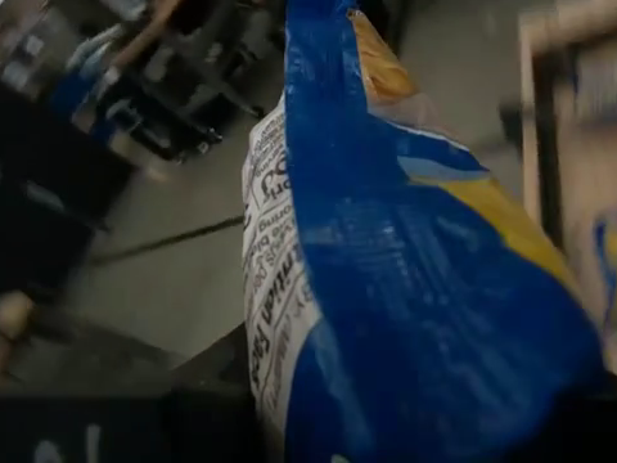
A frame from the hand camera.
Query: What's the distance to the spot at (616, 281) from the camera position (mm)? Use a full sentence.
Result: From the viewpoint of this photo, the spot at (616, 281) is 372 millimetres away.
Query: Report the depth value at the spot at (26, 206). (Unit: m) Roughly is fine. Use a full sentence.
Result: The camera sees the spot at (26, 206) at a depth of 3.52 metres.
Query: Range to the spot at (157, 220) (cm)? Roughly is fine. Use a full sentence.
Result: The camera is separated from the spot at (157, 220) by 372 centimetres.
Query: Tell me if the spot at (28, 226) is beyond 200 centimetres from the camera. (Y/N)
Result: Y.
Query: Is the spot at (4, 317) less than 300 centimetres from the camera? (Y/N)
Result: Y.
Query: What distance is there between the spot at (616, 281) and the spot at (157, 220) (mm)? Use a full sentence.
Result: The Euclidean distance from the spot at (616, 281) to the spot at (157, 220) measures 3715 millimetres.
